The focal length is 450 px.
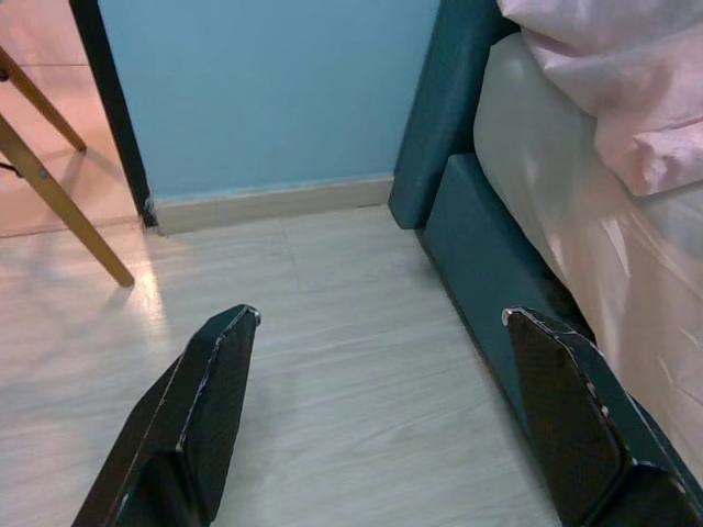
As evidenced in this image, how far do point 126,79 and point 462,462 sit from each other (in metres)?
0.73

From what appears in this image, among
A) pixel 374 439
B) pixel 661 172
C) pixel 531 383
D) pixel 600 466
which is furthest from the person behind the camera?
pixel 374 439

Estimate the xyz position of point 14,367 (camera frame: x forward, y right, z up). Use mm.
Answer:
(648, -502, -158)

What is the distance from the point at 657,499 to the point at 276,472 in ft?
2.02

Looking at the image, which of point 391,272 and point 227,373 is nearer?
point 227,373

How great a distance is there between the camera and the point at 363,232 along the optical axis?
35.93 inches

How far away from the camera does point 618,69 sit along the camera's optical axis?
14.79 inches

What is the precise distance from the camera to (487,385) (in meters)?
0.73

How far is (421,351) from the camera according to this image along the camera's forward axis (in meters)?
0.76

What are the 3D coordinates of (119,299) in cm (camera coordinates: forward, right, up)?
(74.6, -39.9, -6.5)

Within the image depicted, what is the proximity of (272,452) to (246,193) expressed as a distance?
0.47 meters

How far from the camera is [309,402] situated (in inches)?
26.51

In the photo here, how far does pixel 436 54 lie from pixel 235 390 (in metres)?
0.73

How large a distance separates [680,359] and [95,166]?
1053 millimetres

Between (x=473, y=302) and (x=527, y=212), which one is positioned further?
(x=473, y=302)

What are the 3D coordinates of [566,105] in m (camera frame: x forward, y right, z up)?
(0.458, 0.219, 0.160)

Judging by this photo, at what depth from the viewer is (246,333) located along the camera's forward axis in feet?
0.33

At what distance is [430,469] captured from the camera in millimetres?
632

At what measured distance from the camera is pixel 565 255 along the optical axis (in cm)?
49.9

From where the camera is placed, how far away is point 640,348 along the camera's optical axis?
0.41 metres

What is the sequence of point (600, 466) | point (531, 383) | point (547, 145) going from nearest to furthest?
1. point (600, 466)
2. point (531, 383)
3. point (547, 145)

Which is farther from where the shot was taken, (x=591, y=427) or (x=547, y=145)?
(x=547, y=145)

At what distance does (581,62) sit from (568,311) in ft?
0.90
